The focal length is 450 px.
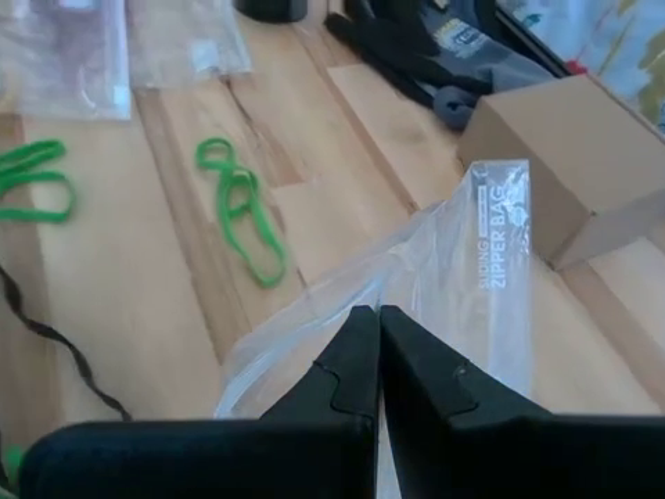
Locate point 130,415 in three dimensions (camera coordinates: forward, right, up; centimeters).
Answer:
(20.3, -9.1, -7.5)

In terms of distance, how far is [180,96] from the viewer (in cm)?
32.4

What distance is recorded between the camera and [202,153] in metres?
0.297

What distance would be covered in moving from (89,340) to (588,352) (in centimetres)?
26.8

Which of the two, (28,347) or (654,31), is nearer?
(28,347)

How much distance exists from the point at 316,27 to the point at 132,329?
0.309m

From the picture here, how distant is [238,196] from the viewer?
0.282 meters

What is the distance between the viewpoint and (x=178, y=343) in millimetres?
225

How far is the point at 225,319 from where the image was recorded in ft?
0.771

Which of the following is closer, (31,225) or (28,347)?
(28,347)

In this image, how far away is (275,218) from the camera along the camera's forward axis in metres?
0.276

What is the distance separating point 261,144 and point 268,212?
0.193ft

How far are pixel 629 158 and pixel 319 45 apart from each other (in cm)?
25.5

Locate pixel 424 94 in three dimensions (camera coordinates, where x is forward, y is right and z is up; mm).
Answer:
(353, 73, 122)

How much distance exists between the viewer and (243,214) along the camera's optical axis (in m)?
0.275

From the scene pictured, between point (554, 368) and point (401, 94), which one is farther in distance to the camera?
point (401, 94)

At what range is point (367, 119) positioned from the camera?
0.340 metres
